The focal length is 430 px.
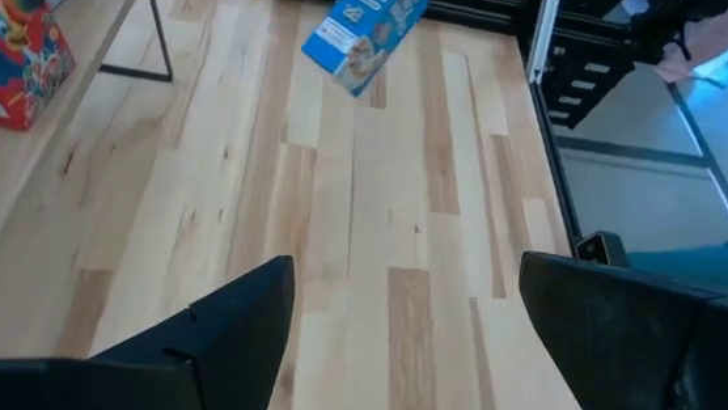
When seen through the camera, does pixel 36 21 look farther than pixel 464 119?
No

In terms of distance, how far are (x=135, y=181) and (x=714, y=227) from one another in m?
2.289

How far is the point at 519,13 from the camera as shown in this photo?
715mm

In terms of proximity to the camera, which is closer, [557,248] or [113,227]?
[113,227]

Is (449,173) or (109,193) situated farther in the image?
(449,173)

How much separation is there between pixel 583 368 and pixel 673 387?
2.2 centimetres

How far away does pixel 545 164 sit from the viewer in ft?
1.936

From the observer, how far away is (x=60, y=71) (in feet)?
1.022

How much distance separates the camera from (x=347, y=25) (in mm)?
366

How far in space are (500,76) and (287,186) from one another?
0.401 metres

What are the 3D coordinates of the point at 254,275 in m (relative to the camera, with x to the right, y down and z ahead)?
(-0.024, 0.015, 0.092)

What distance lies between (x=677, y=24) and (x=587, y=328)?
0.865 metres

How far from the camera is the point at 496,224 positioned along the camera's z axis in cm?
52.1

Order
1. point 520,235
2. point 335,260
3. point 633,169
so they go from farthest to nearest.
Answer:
1. point 633,169
2. point 520,235
3. point 335,260

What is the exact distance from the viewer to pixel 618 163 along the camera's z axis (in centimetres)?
194.2

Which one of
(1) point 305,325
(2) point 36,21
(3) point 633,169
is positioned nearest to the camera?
(2) point 36,21

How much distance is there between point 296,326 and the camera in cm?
41.0

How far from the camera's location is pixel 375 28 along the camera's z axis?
365mm

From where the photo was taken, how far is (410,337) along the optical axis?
0.427m

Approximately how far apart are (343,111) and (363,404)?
1.157ft

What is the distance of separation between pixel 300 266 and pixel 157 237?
145mm

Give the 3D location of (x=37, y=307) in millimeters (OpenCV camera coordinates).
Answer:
(-287, 90, 372)

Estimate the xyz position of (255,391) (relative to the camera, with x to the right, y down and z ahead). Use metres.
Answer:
(-0.020, 0.035, 0.080)
